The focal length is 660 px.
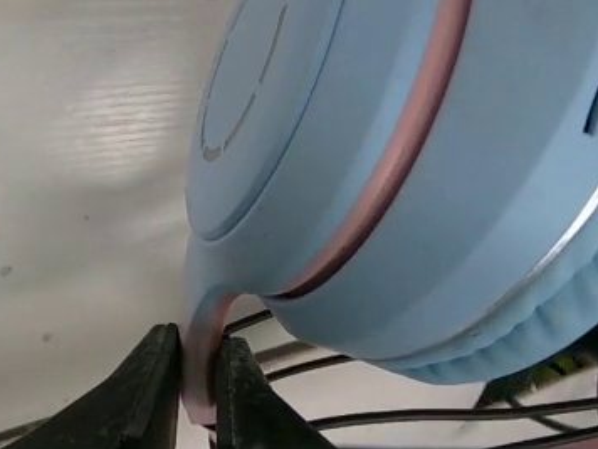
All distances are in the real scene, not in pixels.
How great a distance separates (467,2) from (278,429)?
6.2 cm

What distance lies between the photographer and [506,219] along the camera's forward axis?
0.083m

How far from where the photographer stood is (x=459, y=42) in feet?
0.296

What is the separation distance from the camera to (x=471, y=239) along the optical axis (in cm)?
8.5

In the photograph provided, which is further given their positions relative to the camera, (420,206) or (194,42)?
(194,42)

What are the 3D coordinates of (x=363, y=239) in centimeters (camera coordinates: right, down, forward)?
(0.9, 0.2, 9.5)

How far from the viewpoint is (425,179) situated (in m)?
0.089

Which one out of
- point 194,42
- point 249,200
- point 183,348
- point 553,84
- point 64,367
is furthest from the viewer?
point 64,367

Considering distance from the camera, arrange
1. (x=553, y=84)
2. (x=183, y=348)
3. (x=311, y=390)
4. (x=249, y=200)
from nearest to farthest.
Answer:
(x=553, y=84), (x=249, y=200), (x=183, y=348), (x=311, y=390)

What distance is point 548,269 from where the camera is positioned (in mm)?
87

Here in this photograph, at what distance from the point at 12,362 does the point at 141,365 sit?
0.167 meters

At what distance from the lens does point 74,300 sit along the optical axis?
0.258 metres

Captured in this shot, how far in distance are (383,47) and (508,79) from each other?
16 mm

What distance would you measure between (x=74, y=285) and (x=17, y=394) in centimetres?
5.7

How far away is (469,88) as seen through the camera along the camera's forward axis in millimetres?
88

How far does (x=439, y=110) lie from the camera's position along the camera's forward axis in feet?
0.294

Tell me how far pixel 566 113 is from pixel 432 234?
0.068 ft

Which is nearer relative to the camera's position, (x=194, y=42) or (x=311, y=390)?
(x=194, y=42)

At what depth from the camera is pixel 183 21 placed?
23.0cm

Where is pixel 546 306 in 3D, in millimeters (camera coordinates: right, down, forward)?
(34, 12, 94)

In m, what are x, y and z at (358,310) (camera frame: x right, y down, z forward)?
(0.009, 0.013, 0.098)

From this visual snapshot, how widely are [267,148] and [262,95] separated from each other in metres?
0.014

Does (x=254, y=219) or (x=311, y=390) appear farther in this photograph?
(x=311, y=390)
